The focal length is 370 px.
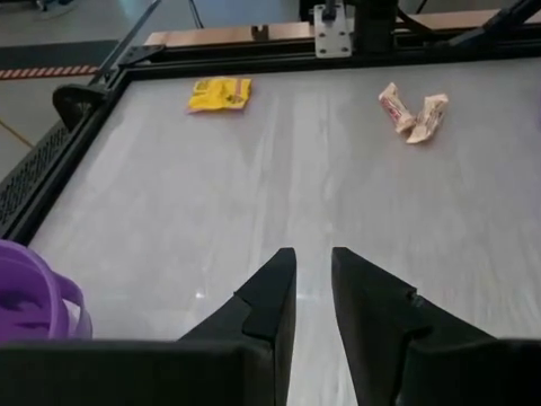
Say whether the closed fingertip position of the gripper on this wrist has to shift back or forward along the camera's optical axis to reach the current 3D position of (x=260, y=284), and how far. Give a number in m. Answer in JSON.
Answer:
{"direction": "back", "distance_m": 0.029}

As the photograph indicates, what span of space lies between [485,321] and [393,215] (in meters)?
0.11

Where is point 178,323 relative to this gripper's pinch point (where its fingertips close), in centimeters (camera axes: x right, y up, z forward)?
(-8.4, -7.2, 17.2)

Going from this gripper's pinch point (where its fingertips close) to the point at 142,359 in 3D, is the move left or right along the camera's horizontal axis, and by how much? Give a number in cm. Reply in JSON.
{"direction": "left", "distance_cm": 2.6}

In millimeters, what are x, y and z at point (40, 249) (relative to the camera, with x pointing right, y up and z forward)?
(-218, -44, 349)

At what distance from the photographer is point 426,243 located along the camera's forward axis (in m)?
0.30

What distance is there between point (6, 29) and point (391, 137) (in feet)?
13.37

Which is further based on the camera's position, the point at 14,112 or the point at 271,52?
the point at 14,112

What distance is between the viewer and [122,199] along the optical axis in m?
0.38

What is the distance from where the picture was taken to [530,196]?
32.2cm

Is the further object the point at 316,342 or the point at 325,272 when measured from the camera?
the point at 325,272

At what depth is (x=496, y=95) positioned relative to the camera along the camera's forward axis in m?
0.43

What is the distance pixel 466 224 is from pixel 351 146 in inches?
5.69

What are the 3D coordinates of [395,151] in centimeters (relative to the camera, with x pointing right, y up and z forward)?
(13.2, 5.4, 38.4)

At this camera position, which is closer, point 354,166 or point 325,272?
point 325,272

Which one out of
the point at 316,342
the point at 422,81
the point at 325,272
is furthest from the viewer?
the point at 422,81

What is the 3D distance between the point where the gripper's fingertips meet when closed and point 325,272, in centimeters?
19.3

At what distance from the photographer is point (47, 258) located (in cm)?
34.0

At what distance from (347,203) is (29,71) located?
121.92 inches

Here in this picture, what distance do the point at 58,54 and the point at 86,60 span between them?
30.6 centimetres

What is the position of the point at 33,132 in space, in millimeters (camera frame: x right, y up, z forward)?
(-1359, 404, 2118)

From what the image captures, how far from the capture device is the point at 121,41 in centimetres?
282.9

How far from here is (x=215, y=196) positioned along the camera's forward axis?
0.37 m

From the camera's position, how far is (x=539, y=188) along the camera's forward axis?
0.33 meters

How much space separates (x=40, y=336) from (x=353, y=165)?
0.30 metres

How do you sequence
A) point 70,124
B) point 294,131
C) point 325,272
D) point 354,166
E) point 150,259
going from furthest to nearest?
point 70,124
point 294,131
point 354,166
point 150,259
point 325,272

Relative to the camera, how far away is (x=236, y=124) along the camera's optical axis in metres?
0.45
